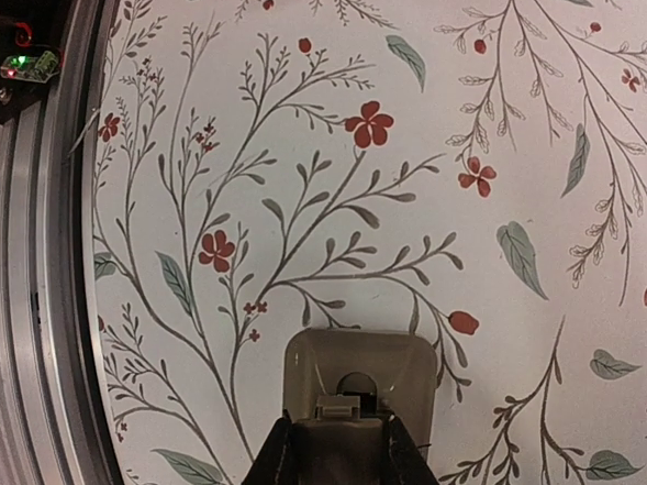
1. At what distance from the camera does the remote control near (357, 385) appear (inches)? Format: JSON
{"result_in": 4.2}
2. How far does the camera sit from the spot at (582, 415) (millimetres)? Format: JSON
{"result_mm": 110}
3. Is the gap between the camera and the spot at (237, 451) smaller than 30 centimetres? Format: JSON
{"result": true}
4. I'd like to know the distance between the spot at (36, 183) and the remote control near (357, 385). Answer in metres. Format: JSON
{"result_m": 0.199}
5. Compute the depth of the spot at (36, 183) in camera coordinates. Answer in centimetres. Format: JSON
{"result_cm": 16.8}
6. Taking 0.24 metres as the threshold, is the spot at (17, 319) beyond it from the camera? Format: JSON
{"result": false}
